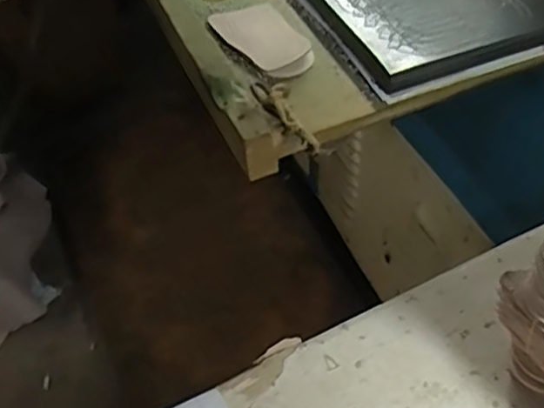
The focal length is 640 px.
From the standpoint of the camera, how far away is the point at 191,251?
66.74 inches

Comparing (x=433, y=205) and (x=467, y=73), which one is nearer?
(x=467, y=73)

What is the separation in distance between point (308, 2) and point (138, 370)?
1.09 metres

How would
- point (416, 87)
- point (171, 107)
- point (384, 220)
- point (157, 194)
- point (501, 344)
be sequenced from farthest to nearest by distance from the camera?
point (171, 107) → point (157, 194) → point (384, 220) → point (416, 87) → point (501, 344)

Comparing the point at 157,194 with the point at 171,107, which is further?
the point at 171,107

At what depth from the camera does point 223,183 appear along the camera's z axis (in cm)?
178.7

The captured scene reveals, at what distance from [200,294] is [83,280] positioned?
1.155 ft

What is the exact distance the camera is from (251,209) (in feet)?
5.68

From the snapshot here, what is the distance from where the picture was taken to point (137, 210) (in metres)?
1.75

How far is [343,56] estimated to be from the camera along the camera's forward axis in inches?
28.68

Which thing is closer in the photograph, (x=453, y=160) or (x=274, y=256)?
(x=453, y=160)

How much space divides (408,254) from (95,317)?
2.869 feet

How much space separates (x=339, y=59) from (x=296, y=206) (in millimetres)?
998

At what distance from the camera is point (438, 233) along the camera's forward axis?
1.11 meters

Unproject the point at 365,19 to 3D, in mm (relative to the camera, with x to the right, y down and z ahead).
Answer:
(104, -204, 725)

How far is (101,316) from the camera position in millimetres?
1678

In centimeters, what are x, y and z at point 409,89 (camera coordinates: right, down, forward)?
(14.5, -12.0, 68.0)

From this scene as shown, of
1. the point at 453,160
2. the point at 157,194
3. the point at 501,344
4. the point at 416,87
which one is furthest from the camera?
the point at 157,194

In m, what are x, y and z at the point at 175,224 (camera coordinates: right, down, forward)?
(-0.261, 0.057, 1.736)

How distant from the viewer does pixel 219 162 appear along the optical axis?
1815mm

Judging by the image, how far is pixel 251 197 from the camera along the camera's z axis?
1.75 metres

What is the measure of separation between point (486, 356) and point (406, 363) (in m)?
0.07

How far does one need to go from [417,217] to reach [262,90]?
605 mm
